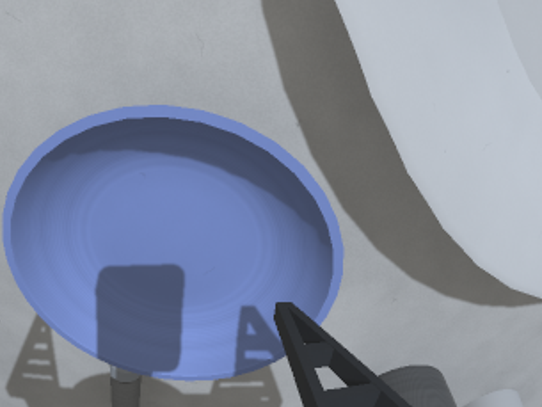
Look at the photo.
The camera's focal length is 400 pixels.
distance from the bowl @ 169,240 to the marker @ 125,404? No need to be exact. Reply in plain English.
That's roughly 4 in.
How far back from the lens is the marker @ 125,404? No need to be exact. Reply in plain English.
Close to 6 in.
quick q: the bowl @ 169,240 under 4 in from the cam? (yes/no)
no
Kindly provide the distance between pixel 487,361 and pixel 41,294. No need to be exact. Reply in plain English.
Around 8 in, point to point.
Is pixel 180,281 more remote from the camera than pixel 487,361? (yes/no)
no
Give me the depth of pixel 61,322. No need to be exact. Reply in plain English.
Somewhere near 5 in.
